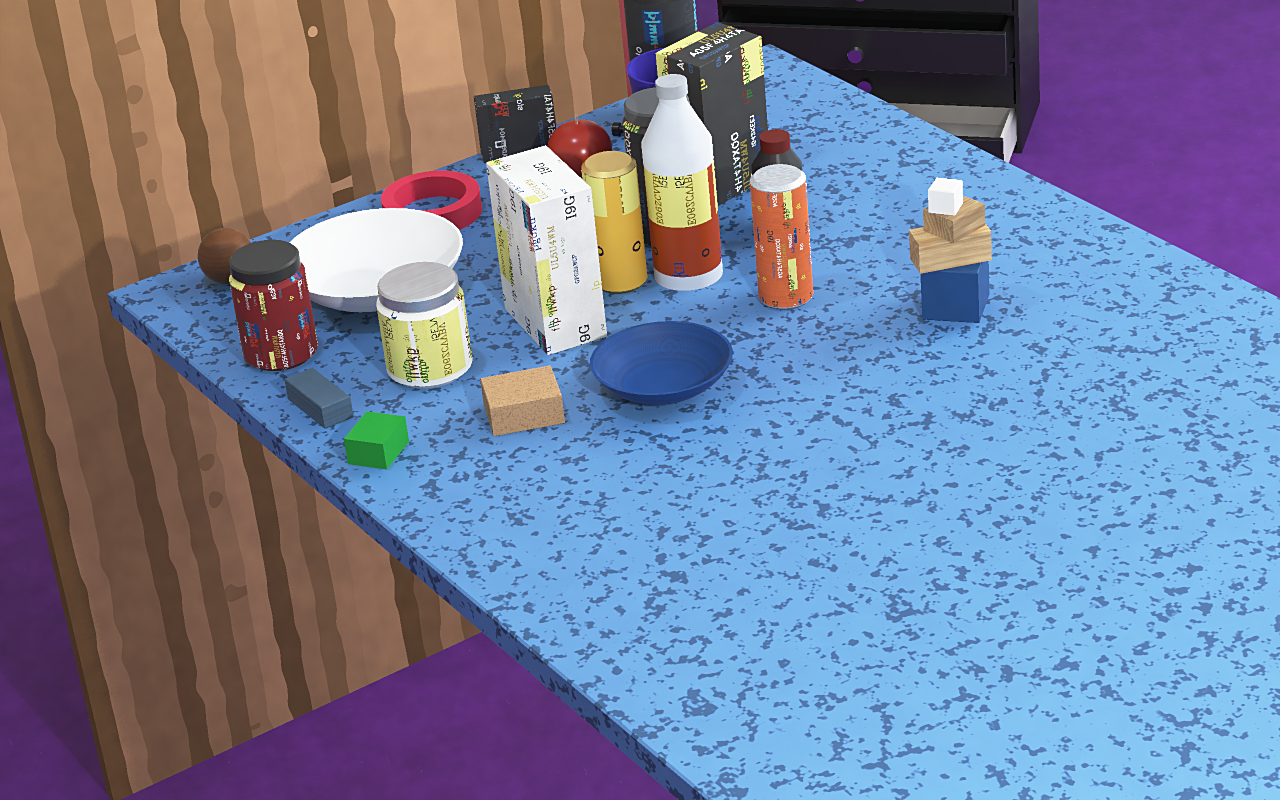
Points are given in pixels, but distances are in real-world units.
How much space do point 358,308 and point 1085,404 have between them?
713 mm

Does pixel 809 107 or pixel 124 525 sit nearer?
pixel 809 107

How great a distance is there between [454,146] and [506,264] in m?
0.774

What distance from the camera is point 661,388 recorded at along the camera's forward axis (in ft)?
8.690

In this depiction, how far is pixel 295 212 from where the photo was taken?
3413 mm

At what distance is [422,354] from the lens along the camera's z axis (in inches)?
105.04

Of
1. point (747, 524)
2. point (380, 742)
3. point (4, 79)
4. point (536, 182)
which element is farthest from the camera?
point (380, 742)

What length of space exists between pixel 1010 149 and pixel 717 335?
7.528 feet

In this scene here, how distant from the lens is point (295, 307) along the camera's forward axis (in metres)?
2.716

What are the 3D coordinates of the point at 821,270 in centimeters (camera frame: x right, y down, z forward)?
(17.8, -12.7, 282.0)

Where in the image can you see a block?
(376, 440)

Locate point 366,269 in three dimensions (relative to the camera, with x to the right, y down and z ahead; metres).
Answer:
(-0.276, -0.132, 2.897)

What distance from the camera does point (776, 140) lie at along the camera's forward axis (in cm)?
284.1

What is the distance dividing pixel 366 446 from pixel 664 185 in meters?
0.407

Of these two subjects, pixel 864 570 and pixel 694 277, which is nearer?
pixel 864 570

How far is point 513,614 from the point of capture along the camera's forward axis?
237.0cm

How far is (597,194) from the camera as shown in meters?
2.758

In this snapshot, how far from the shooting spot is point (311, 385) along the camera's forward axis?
267.1 cm
